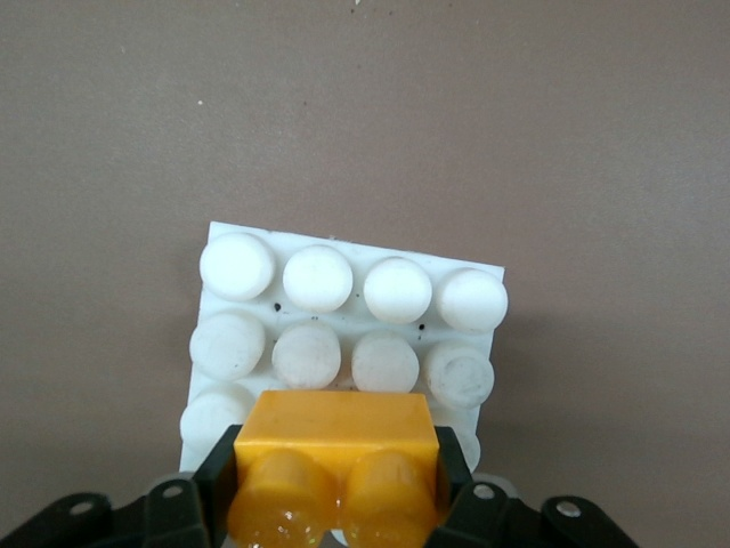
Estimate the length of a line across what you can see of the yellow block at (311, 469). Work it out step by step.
True size: about 5.8 cm
Endpoints: (238, 468), (435, 472)
Size in pixels = sqrt((435 - 238)^2 + (472 - 468)^2) = 197 px
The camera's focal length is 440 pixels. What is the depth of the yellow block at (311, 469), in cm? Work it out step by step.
Distance from the camera = focal length * true size / size in pixels = 440 * 5.8 / 197 = 13.0 cm
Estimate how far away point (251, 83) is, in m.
0.184
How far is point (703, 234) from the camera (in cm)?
20.3
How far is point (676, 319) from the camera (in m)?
0.206
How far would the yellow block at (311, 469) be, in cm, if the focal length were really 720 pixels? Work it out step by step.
Distance from the camera = focal length * true size / size in pixels = 720 * 5.8 / 197 = 21.2 cm
